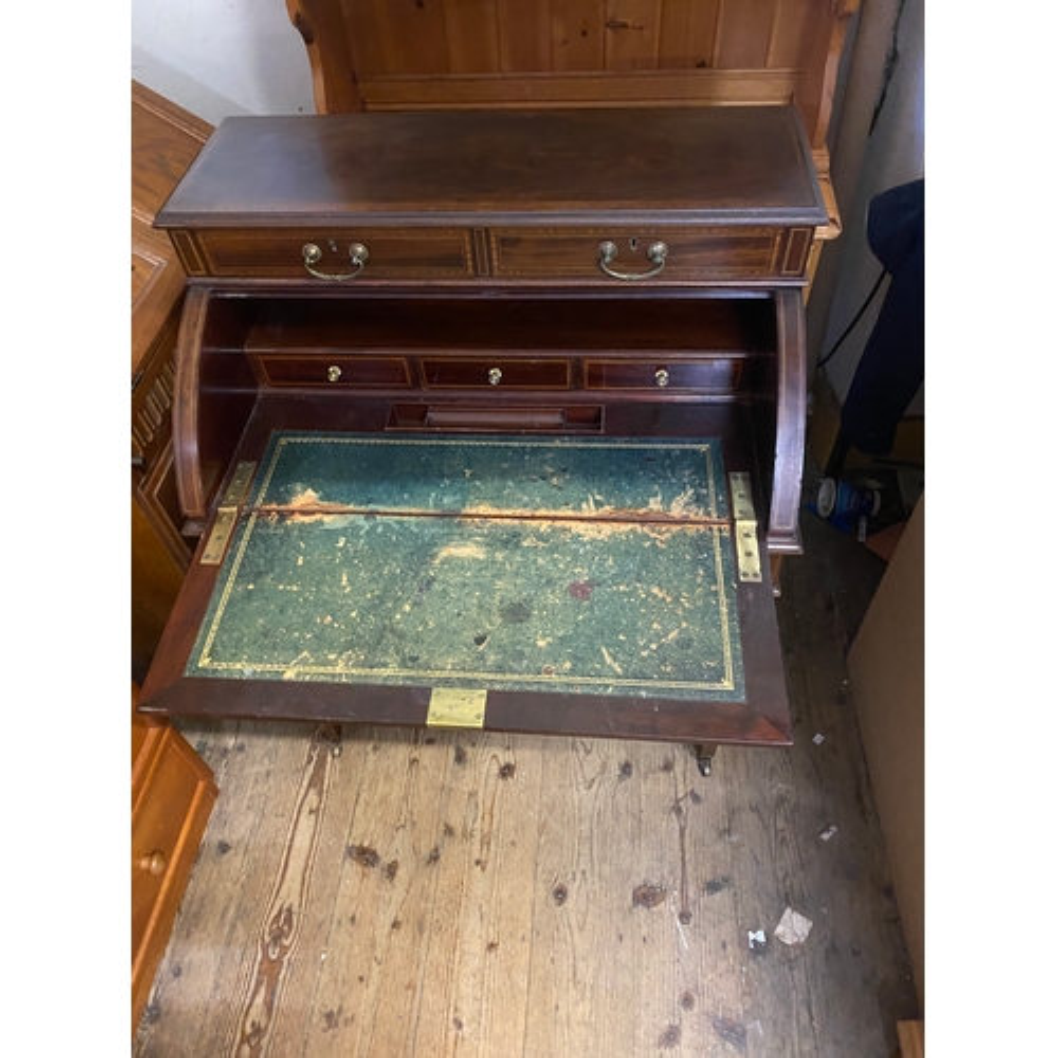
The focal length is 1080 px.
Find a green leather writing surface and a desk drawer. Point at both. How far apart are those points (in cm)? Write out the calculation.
Green leather writing surface: pixel (483, 566), depth ≈ 123.9 cm
Desk drawer: pixel (635, 252), depth ≈ 115.1 cm
Difference in the image plane ≈ 37.6 cm
Depth difference = 123.9 − 115.1 = 8.8 cm
Total distance = √(difference in the image plane² + depth difference²) = √(37.6² + 8.8²) = 38.6 cm
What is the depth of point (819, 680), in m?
1.656
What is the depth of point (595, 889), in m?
1.464
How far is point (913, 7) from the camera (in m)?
1.419
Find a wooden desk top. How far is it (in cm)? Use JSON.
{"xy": [506, 170], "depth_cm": 117.4}
